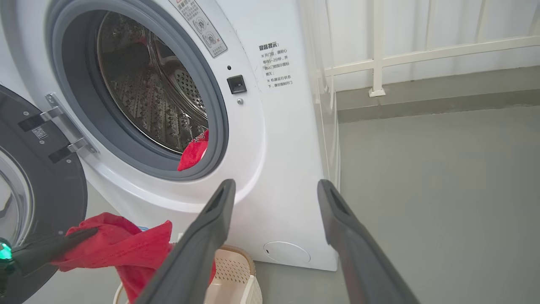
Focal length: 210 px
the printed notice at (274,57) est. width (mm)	28
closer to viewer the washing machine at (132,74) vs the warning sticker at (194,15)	warning sticker
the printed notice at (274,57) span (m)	0.04
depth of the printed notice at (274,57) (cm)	21
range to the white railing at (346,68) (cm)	86
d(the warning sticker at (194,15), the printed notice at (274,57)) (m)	0.10
